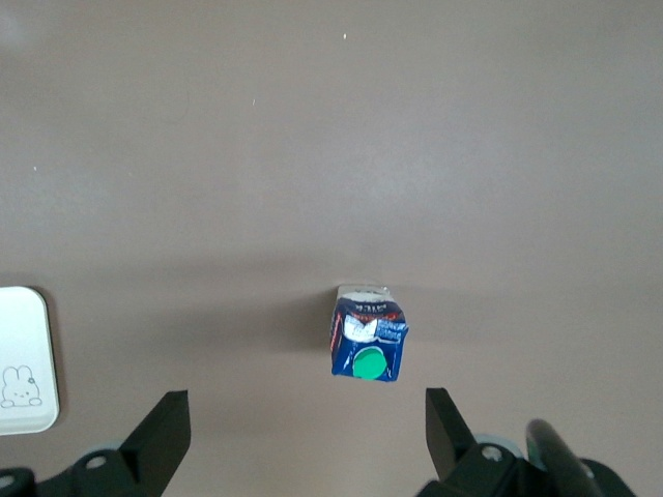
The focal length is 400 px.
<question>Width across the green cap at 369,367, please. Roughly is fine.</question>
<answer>3 cm</answer>
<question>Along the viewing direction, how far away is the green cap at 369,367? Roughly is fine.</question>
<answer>40 cm</answer>
